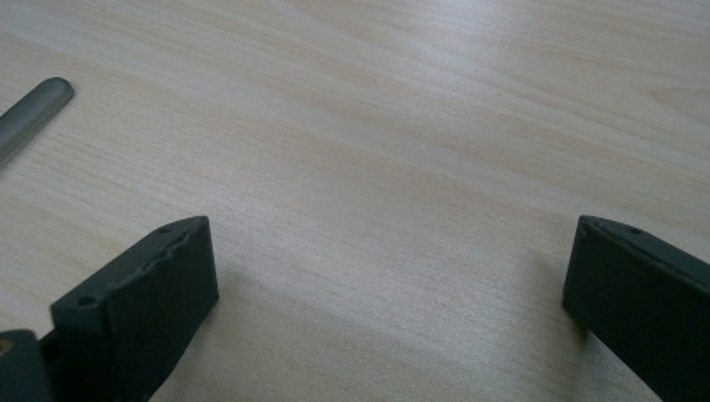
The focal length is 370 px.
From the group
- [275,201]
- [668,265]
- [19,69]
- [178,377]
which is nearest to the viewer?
[668,265]

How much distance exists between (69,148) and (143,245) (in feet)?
0.276

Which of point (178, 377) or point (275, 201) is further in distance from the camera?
point (275, 201)

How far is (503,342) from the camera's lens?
3.79 inches

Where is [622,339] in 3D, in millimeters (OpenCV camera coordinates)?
(52, 27, 70)

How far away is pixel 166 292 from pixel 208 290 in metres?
0.017

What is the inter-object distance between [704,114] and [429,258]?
118 millimetres

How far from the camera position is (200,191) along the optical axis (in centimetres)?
11.6

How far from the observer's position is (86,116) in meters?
0.129

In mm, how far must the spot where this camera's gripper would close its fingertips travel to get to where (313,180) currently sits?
26

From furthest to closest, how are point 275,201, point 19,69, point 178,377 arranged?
point 19,69, point 275,201, point 178,377

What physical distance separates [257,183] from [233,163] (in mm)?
12

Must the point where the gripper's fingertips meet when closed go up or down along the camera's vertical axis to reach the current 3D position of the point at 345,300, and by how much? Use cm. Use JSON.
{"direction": "down", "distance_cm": 2.1}

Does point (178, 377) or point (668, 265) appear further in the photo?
point (178, 377)

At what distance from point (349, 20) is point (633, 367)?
0.147 meters

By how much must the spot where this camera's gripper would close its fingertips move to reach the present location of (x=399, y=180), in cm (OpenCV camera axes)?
(0.6, -1.3, 0.6)

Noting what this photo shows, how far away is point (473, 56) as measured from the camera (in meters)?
0.144

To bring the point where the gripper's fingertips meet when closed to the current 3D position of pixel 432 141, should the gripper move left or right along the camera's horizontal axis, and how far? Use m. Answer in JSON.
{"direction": "right", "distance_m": 0.018}

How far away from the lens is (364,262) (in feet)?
0.347

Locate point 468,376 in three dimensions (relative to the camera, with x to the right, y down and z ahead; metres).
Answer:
(0.029, 0.045, 0.093)

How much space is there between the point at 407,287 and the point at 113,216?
0.302 feet

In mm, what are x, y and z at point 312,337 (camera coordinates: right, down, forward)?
(-11, 36, 97)

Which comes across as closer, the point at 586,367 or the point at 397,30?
the point at 586,367

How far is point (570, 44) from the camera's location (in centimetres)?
14.7

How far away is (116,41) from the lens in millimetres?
147

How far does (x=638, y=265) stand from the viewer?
2.57 inches

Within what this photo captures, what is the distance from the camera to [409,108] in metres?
0.132
